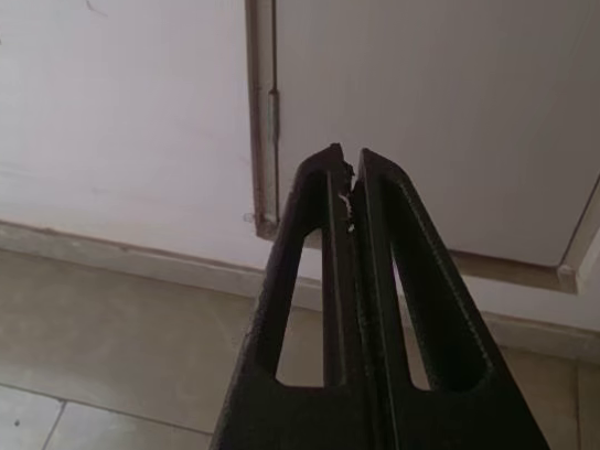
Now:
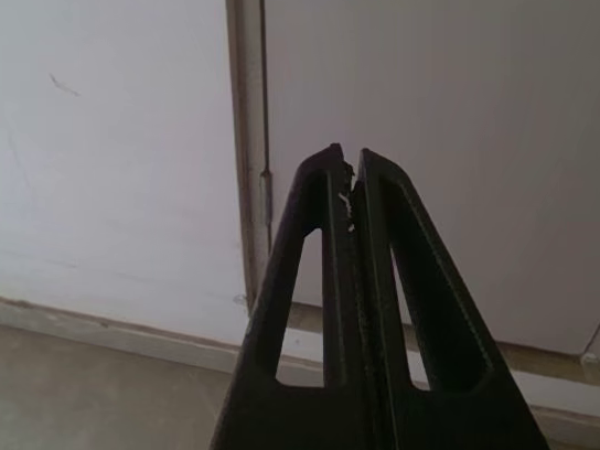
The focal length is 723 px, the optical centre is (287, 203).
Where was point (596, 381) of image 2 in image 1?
[570, 290]
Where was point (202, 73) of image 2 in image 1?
out of view
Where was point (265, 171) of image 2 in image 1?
[273, 90]
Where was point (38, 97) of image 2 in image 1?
[72, 22]
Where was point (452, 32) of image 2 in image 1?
out of view
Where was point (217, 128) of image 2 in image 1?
[232, 47]
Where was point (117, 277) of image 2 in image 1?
[137, 200]
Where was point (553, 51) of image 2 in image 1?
out of view
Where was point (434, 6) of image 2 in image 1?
out of view
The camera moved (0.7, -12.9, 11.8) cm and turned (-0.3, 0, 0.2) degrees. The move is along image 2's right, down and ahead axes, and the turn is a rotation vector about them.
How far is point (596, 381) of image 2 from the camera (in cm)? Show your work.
In image 1: (570, 290)
Lens distortion: small
Without the rotation = (570, 290) rotated by (0.3, 0, -0.2) degrees = (570, 285)
Parallax in y = 285 - 381 = -96 px
Pixels from centre = 285 - 203 = 82 px
Depth = (focal length * move down - pixels from centre * move ahead) / parallax = (723 * (-12.9) - 82 * 11.8) / (-96) = (-9326.7 - 967.6) / (-96) = -10294.3 / (-96) = 107.2 cm
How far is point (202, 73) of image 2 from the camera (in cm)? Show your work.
In image 1: out of view, so can't triangulate
Depth ~ 81.9 cm
